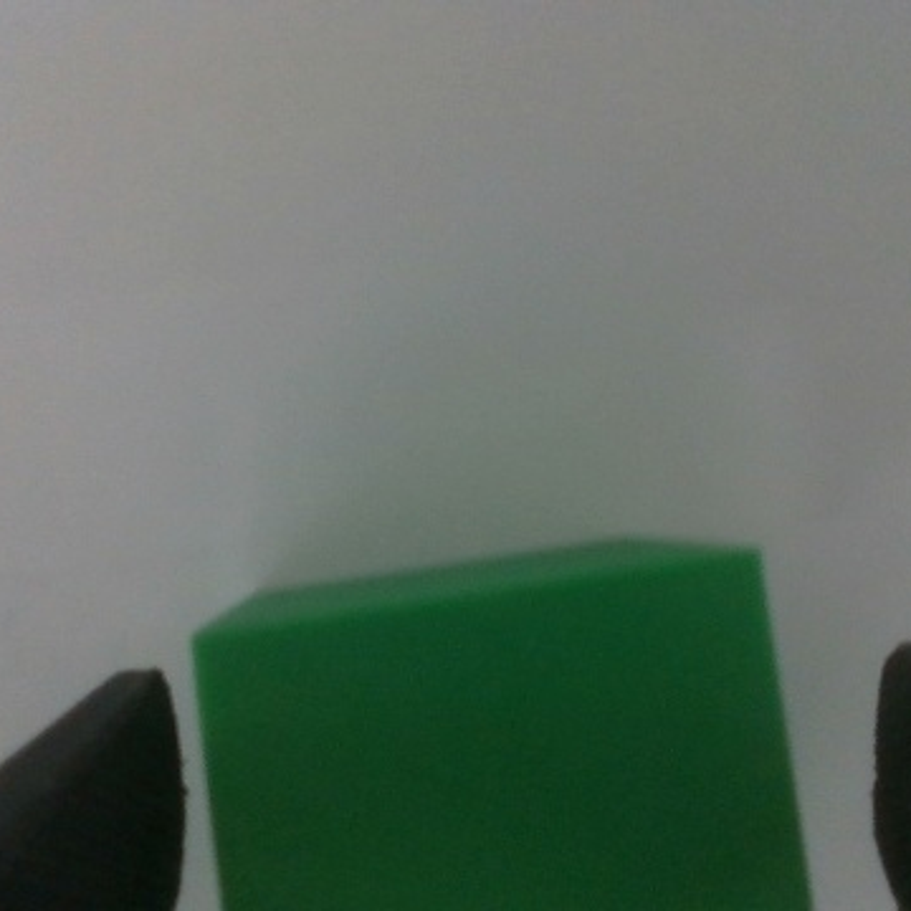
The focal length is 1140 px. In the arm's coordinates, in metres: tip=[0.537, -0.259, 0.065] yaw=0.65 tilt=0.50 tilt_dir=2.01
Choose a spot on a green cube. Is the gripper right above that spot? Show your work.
Green cube: pixel (502, 742)
Where the gripper would land: (549, 736)
Offset right in the picture ≈ -0.006 m
Offset up in the picture ≈ 0.001 m
Picture right, in the arm's axes = (cos(yaw), sin(yaw)) = (cos(0.65), sin(0.65)) = (0.796, 0.605)
Picture up, in the arm's axes = (-sin(yaw), cos(yaw)) = (-0.605, 0.796)
Move = offset right × picture right + offset up × picture up = -0.006 × (0.796, 0.605) + 0.001 × (-0.605, 0.796) = (-0.005, -0.003) m
Target = tip + move = (0.537, -0.259) + (-0.005, -0.003) = (0.532, -0.262) m
Length of the move = √((-0.005)² + (-0.003)²) = 0.006 m
Lined up (within 0.02 m)? 0.006 < 0.02, so yes
